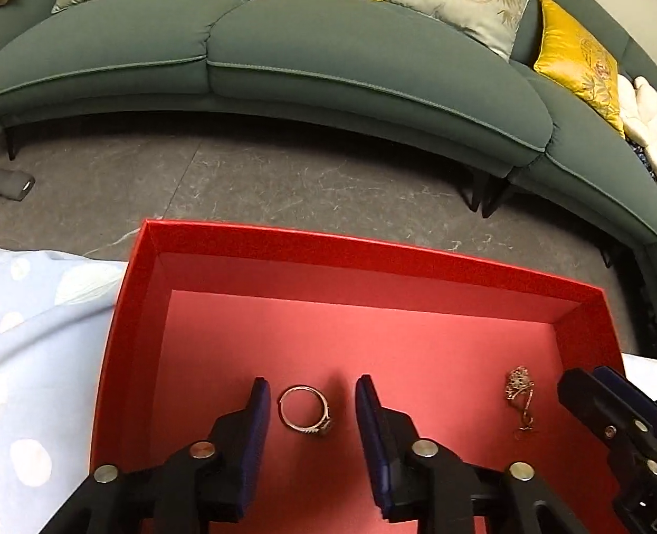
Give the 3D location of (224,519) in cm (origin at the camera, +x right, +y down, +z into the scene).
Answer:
(-2.4, 5.9, 5.7)

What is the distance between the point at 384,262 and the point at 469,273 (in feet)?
0.13

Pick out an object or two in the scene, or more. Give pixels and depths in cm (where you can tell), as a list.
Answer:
- silver ring (305,410)
- red box (386,256): 12.4 cm
- green sofa (259,58): 46.9 cm

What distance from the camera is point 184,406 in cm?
11.3

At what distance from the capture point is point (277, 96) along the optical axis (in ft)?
1.75

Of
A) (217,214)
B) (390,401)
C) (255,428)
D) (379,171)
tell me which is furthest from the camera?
(379,171)

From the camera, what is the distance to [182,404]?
11.3 cm

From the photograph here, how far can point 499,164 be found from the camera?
658 millimetres

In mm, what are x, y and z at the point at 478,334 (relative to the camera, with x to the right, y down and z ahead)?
(83, 35, 164)

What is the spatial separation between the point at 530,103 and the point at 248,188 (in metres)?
0.66

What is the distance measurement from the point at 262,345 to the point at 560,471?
0.19 m

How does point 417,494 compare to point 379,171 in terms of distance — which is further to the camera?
point 379,171

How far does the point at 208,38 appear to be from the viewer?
44.8 centimetres

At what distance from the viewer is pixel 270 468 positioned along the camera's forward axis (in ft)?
0.36

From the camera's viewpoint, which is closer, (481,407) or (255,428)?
(255,428)

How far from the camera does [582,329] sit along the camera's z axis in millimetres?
155

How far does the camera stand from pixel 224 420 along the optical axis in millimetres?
86

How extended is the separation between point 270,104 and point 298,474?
0.62 metres
